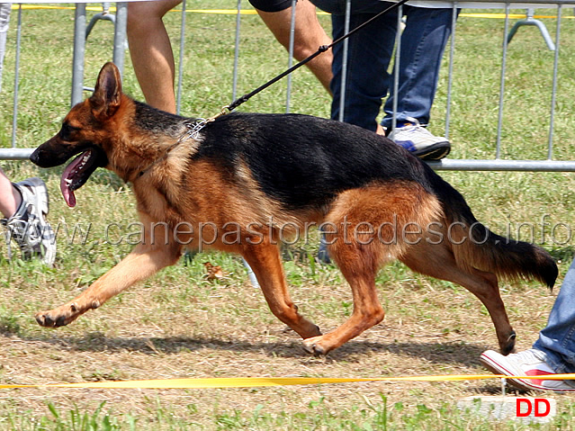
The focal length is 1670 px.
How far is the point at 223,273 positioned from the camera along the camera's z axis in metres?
10.2

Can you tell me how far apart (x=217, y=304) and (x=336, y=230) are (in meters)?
1.68

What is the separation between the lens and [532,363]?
7000 mm

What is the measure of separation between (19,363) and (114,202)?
454 cm

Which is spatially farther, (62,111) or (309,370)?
(62,111)

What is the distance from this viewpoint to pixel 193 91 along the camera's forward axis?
707 inches

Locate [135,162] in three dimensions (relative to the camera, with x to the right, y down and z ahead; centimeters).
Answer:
(-75, -26, 827)

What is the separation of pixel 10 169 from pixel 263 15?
9.81 feet

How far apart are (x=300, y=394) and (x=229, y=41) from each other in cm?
1924

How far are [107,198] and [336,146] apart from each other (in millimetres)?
4343

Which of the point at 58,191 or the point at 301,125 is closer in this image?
the point at 301,125

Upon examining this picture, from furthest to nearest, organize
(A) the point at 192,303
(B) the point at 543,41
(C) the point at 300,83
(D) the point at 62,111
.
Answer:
(B) the point at 543,41 > (C) the point at 300,83 > (D) the point at 62,111 > (A) the point at 192,303

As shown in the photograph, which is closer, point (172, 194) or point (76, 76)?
point (172, 194)

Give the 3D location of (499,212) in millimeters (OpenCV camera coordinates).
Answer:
(1570, -20, 12368)

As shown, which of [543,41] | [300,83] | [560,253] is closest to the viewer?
[560,253]

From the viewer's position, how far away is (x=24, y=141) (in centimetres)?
1410

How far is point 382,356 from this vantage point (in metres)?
8.16

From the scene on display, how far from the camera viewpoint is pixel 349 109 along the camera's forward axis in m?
10.6

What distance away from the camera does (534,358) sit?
23.1 ft

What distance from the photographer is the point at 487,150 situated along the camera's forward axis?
1526 centimetres

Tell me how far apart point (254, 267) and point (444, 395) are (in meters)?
1.41

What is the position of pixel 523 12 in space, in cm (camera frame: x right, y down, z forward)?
(469, -405, 3328)

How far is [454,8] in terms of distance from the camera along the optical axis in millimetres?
10336
